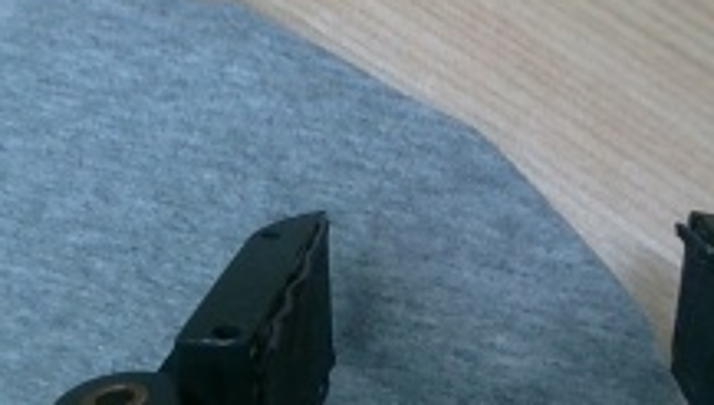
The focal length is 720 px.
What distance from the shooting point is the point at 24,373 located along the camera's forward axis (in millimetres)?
123

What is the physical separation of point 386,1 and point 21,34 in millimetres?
68

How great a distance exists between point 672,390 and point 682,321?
0.023 metres

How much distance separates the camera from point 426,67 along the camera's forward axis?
0.419 feet

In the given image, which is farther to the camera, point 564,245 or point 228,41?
point 228,41

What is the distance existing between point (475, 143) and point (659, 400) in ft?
0.165

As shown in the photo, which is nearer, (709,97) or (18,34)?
(709,97)

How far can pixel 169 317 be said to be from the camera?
118 mm

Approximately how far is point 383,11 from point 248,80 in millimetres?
27

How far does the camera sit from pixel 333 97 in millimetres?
127

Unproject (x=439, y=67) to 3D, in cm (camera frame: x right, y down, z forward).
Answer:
(1.5, -2.4, 12.7)

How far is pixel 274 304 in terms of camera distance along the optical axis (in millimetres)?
75

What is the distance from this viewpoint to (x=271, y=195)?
0.125 metres

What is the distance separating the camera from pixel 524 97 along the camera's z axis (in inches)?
4.86

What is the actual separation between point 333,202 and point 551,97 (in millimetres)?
42

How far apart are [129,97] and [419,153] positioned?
0.054 meters

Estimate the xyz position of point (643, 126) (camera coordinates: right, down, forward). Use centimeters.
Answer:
(4.9, -1.3, 11.9)

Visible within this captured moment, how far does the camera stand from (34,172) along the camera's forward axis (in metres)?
0.134

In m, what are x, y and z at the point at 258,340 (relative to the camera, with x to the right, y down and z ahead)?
(-0.009, 0.013, 0.070)

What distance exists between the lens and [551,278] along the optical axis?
112 millimetres
